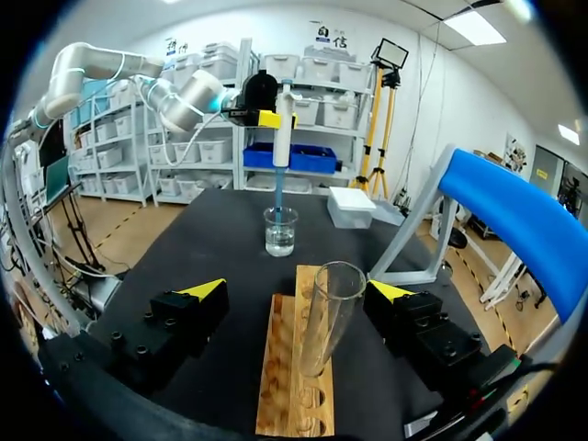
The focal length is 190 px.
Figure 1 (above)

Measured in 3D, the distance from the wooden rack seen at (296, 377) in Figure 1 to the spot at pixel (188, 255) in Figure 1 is 32 centimeters.
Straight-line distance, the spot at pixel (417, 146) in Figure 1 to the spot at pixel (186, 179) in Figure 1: 287 centimeters.
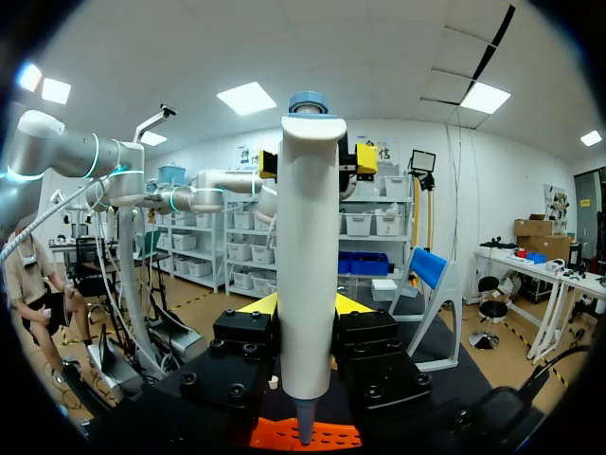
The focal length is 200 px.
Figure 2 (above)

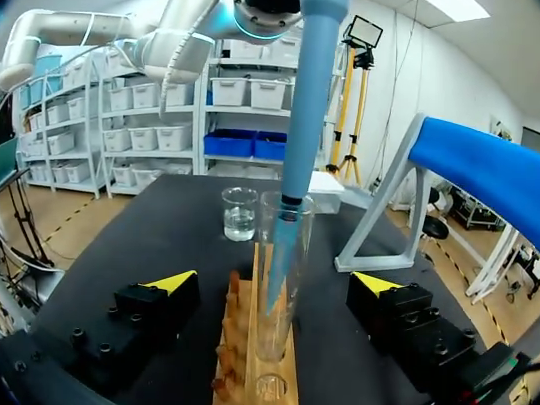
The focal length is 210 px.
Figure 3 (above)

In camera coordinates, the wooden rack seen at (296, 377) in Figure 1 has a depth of 12 centimeters.
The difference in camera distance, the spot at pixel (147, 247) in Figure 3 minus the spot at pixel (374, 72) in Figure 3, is -153 centimeters.
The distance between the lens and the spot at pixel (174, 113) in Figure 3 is 199 centimeters.
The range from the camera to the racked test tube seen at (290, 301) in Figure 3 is 9 centimeters.
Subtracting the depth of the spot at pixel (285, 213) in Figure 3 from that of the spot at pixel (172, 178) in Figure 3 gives 55 centimeters.
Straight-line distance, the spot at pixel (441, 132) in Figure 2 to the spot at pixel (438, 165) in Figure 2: 57 centimeters.
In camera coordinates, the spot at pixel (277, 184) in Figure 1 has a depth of 34 centimeters.
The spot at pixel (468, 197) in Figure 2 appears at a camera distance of 219 centimeters.
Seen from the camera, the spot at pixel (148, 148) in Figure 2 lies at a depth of 329 centimeters.
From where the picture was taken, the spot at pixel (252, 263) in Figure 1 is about 36 centimeters away.
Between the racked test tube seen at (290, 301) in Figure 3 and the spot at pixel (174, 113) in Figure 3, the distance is 240 centimeters.
